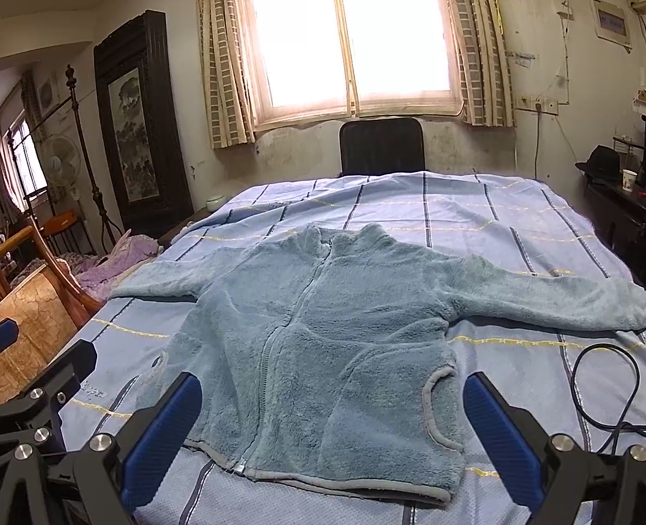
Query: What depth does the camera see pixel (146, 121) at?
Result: 1.62 meters.
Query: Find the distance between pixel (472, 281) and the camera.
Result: 0.39 meters.
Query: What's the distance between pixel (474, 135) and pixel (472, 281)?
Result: 1.36 meters.
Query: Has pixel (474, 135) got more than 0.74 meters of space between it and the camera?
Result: Yes.
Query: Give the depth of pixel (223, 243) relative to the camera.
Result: 0.67 meters.
